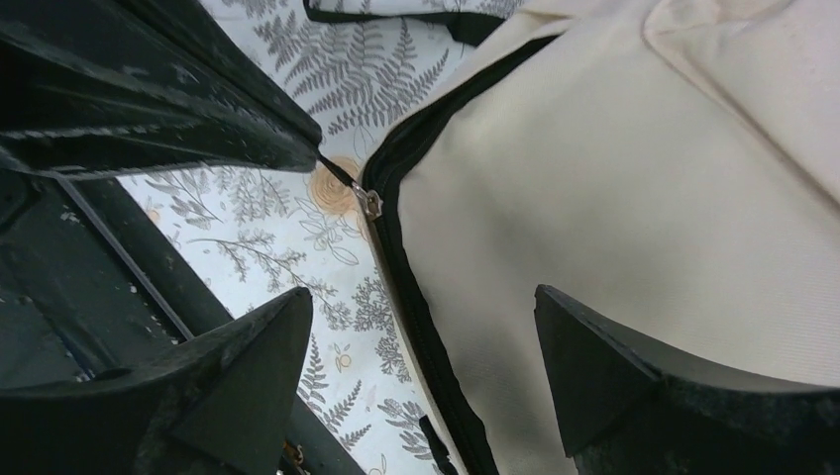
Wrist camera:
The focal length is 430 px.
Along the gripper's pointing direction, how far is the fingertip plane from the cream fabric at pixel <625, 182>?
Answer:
Approx. 43mm.
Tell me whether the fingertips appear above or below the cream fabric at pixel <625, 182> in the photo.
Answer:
In the photo, the fingertips are below the cream fabric at pixel <625, 182>.
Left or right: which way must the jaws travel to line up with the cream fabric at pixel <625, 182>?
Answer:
Right, I think.
